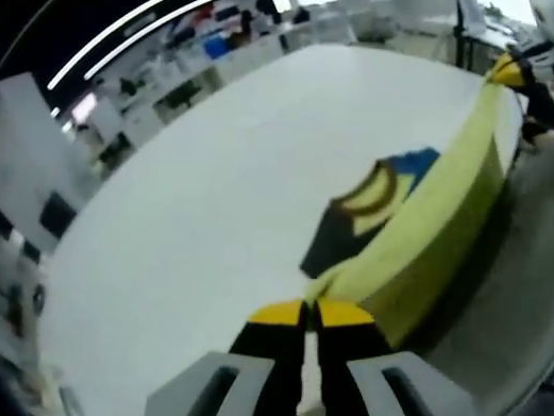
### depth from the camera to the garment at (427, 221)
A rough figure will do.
The depth is 130mm.

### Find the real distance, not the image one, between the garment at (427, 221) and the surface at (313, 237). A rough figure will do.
The distance is about 216mm.

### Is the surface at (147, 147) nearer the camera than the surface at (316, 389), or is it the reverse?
The surface at (316, 389), I think.

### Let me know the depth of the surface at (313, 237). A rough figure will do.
It's 337mm away.

